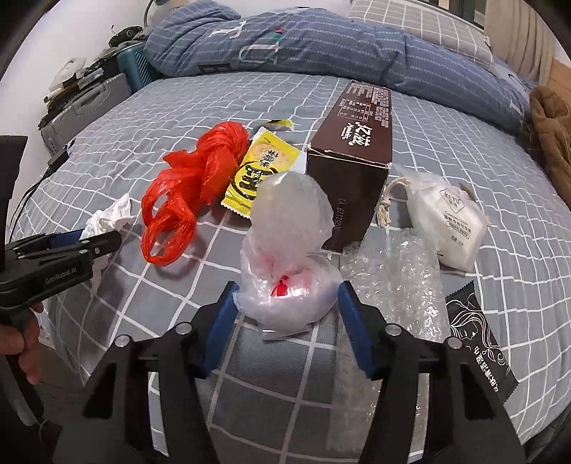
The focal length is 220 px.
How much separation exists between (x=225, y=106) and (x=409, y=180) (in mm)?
383

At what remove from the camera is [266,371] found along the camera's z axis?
0.112 m

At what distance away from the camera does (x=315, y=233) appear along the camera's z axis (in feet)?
0.365

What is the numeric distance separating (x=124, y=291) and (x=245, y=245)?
0.413 feet

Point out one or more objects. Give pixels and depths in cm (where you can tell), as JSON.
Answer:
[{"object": "brown coat", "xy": [550, 131]}, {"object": "yellow snack wrapper", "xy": [262, 171], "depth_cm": 19.1}, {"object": "black sachet", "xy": [478, 342]}, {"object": "white pouch", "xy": [445, 217], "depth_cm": 14.3}, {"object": "clear plastic bag", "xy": [289, 250]}, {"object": "brown box", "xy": [357, 153], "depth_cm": 10.3}]

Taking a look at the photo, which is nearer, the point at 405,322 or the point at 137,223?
the point at 405,322

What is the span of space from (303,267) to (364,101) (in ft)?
0.451

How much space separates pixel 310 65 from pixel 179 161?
61.9 centimetres

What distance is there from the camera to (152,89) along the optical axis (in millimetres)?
623

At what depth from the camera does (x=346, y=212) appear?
133 millimetres

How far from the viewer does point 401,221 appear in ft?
0.613

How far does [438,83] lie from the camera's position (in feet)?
1.456

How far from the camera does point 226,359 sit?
0.116 meters

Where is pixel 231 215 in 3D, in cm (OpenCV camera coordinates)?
(-5.5, -1.6, 19.8)

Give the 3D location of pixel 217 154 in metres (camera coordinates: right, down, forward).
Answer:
(-0.063, -0.067, 0.174)

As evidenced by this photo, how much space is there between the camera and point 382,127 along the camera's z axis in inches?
4.73

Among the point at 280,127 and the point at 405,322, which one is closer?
the point at 405,322

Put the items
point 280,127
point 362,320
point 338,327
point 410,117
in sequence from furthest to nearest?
point 410,117 → point 280,127 → point 338,327 → point 362,320
